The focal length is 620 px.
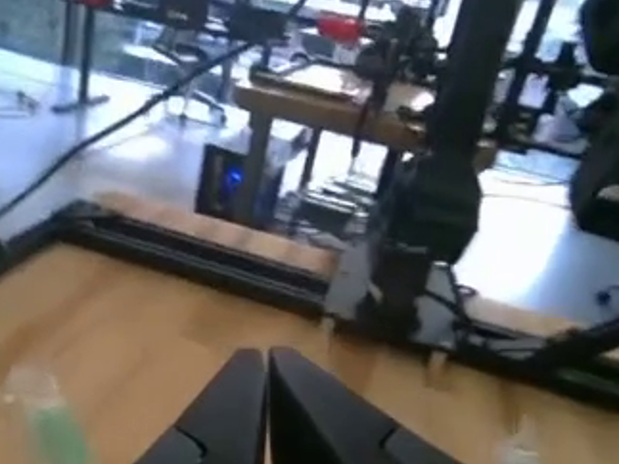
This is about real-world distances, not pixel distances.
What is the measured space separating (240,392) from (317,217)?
7.942ft

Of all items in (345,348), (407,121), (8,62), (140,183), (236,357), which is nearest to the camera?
(236,357)

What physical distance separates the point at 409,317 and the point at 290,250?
19.5 cm

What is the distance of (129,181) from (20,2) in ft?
7.44

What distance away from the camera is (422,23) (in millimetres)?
2082

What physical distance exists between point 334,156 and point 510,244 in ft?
4.23

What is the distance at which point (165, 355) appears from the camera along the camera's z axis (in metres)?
0.51

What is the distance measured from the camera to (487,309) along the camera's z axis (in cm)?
71.9

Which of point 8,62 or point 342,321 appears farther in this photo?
point 8,62

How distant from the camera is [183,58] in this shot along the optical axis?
4476mm

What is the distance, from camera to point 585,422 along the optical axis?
0.58 m

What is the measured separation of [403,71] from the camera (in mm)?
2038

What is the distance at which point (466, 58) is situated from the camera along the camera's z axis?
550 mm

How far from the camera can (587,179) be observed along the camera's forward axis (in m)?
0.21

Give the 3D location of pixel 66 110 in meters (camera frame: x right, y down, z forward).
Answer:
(-1.755, -0.882, 4.313)

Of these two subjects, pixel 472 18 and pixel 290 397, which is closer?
pixel 290 397

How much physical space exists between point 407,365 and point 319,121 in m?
1.38

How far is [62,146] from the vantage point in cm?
362.2

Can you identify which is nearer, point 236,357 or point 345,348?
point 236,357

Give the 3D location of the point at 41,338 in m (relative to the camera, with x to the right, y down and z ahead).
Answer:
(-0.225, 0.089, 0.491)

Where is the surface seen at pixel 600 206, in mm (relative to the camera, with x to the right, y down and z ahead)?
(88, -8, 207)

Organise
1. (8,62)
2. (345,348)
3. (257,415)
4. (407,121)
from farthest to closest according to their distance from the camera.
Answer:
(8,62) > (407,121) > (345,348) > (257,415)

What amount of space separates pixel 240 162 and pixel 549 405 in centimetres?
188.6
